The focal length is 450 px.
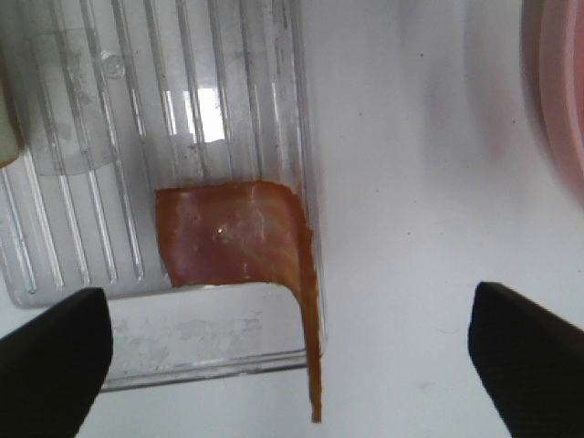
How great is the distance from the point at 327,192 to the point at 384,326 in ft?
0.225

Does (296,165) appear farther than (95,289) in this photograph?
Yes

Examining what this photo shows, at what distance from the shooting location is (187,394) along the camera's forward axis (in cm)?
20.7

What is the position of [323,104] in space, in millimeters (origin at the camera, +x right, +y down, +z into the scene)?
(13, -37, 178)

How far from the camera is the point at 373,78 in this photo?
17.7 centimetres

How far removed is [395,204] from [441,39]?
0.067 meters

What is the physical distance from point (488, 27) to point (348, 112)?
6.2cm

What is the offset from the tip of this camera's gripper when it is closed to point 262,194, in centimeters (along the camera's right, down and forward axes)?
(-1.1, -3.3, 5.6)

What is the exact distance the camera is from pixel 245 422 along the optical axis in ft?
0.700

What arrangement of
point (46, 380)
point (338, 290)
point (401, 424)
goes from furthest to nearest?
1. point (401, 424)
2. point (338, 290)
3. point (46, 380)

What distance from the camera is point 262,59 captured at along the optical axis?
17.2 cm

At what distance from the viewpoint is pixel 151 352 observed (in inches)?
7.90

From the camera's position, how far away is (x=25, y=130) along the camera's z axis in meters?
0.172

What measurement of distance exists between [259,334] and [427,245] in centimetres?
8.4

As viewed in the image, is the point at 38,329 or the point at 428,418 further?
the point at 428,418

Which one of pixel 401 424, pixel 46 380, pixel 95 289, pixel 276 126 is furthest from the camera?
pixel 401 424

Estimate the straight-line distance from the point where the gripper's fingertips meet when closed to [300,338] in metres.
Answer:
0.089

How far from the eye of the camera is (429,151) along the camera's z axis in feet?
0.611

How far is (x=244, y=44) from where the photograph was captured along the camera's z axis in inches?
6.71

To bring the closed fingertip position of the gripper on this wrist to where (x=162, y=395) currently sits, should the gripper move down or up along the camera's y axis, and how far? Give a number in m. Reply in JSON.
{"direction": "down", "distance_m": 0.058}

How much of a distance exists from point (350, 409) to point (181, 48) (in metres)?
0.177

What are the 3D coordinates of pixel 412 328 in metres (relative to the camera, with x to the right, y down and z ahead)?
(0.056, 0.059, 0.207)

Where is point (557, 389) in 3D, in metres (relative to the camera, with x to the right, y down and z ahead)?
(0.051, 0.037, 0.087)

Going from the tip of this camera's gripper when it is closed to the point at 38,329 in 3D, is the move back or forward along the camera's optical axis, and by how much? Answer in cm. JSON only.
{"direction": "back", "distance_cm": 2.7}

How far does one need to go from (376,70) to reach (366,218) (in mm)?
60

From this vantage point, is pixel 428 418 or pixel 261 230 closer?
pixel 261 230

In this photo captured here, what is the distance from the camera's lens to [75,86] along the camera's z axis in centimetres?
17.0
